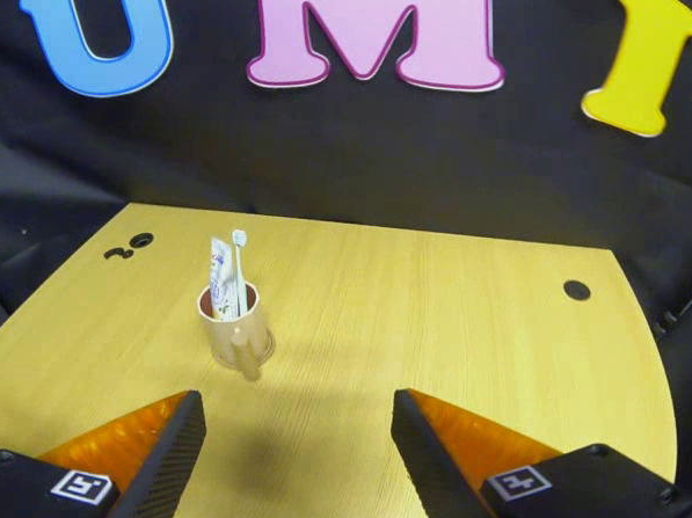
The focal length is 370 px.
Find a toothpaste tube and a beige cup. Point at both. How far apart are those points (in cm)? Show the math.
Toothpaste tube: at (223, 270), depth ≈ 43.1 cm
Beige cup: at (242, 342), depth ≈ 43.8 cm
Difference across the image ≈ 10.4 cm
Depth difference = 43.8 − 43.1 = 0.7 cm
Total distance = √(difference across the image² + depth difference²) = √(10.4² + 0.7²) = 10.4 cm
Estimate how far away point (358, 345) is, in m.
0.49
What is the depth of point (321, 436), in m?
0.38
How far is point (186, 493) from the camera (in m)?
0.32
